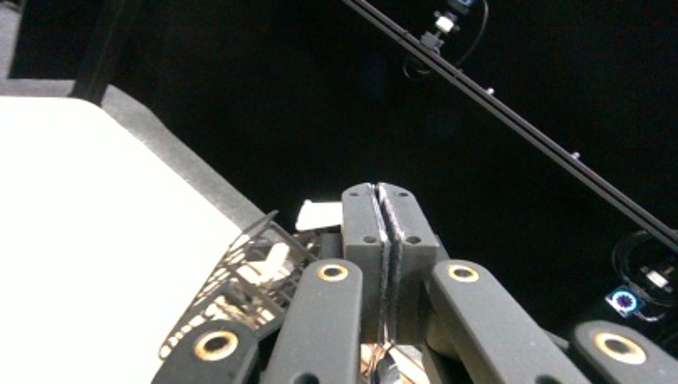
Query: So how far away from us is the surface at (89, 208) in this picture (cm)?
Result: 39.1
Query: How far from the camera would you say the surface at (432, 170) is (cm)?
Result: 121.4
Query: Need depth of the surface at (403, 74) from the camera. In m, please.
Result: 1.161
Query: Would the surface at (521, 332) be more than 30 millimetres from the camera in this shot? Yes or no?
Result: yes
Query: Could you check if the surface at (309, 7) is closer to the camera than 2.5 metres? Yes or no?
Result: yes
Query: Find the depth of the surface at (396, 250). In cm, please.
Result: 8.2
